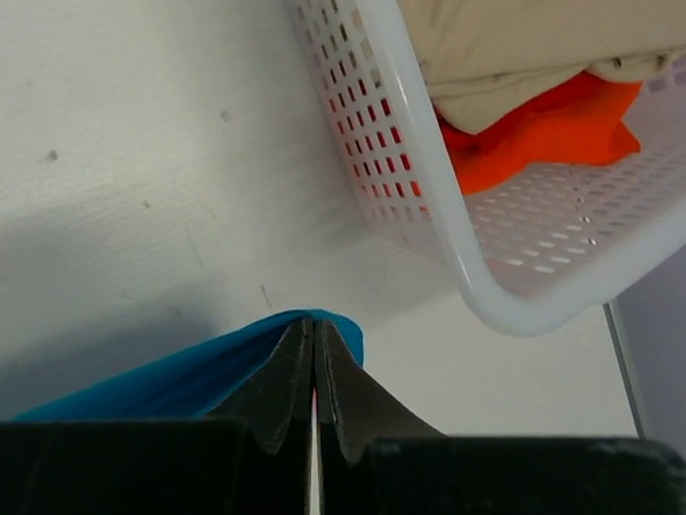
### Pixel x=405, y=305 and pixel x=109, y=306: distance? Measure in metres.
approximately 0.151 meters

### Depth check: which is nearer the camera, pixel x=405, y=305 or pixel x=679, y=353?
pixel x=405, y=305

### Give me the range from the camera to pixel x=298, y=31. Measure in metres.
approximately 0.255 meters

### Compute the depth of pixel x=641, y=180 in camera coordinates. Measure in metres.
approximately 0.281 meters

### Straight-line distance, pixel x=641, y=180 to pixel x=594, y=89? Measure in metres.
approximately 0.053 meters

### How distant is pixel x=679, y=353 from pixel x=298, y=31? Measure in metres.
approximately 0.362 meters

